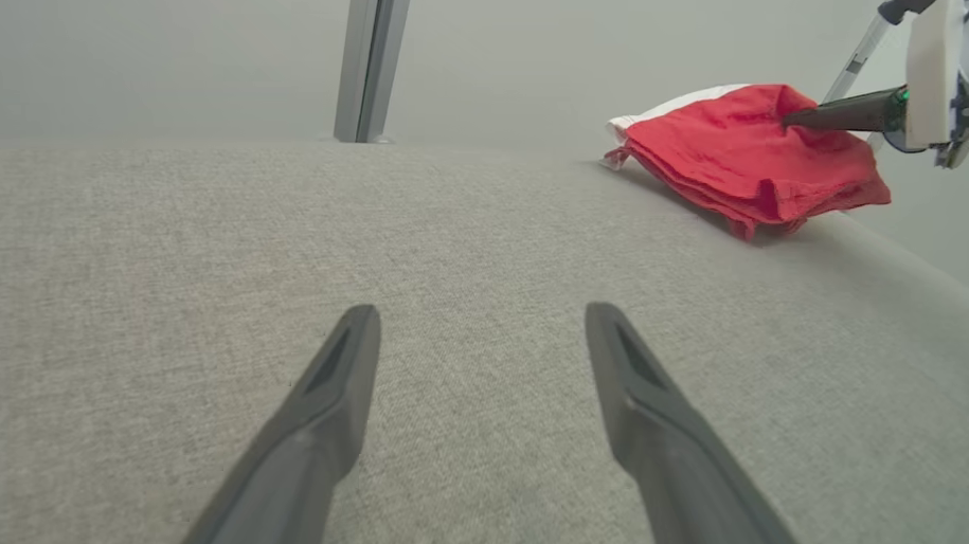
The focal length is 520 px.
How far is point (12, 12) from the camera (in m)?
0.39
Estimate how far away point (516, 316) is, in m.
0.23
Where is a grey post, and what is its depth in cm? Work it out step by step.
Location: (364, 65)
Opposite edges: (351, 4), (406, 12)
Span in pixels = sqrt((406 - 351)^2 + (12 - 4)^2) = 56 px
True span ≈ 6.1 cm
Distance from the camera = focal length * true span / span in pixels = 520 * 6.1 / 56 = 56.6 cm
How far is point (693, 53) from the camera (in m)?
0.82
